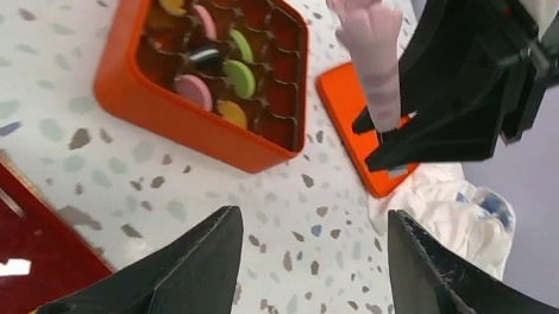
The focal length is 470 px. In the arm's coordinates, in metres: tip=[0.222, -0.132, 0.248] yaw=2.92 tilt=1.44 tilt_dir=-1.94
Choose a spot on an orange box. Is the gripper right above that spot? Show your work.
Orange box: at (280, 36)
Spot straight below the gripper: (36, 311)
Offset right in the image ≈ 0.144 m
Offset up in the image ≈ 0.306 m
Image right, in the arm's axes = (cos(yaw), sin(yaw)) = (cos(2.92), sin(2.92)) = (-0.976, 0.220)
Image up, in the arm's axes = (-sin(yaw), cos(yaw)) = (-0.220, -0.976)
Move = offset right × image right + offset up × image up = 0.144 × (-0.976, 0.220) + 0.306 × (-0.220, -0.976) = (-0.208, -0.267) m
New position = tip + move = (0.222, -0.132) + (-0.208, -0.267) = (0.014, -0.399) m
Distance to move = √((-0.208)² + (-0.267)²) = 0.338 m
Lined up (within 0.02 m)? 0.338 ≥ 0.02, so no
